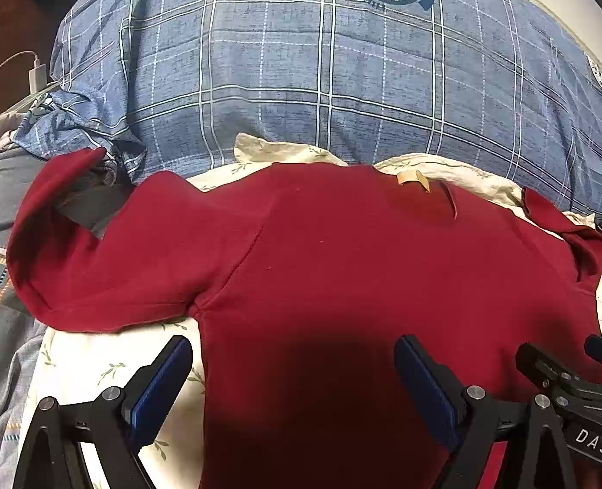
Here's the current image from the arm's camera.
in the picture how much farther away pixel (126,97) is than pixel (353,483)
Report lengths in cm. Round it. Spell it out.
seventeen centimetres
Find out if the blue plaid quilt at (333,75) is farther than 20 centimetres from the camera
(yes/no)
yes
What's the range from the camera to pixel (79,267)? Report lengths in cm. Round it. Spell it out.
sixteen centimetres
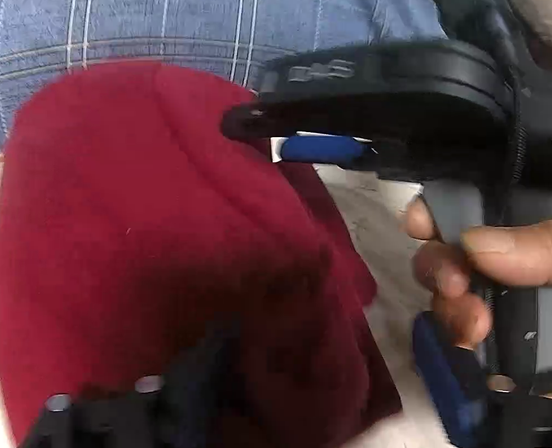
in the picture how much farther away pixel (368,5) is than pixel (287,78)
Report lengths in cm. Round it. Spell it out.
twenty centimetres
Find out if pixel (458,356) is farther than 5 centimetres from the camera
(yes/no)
yes
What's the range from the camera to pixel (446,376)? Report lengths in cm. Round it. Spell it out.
eight centimetres
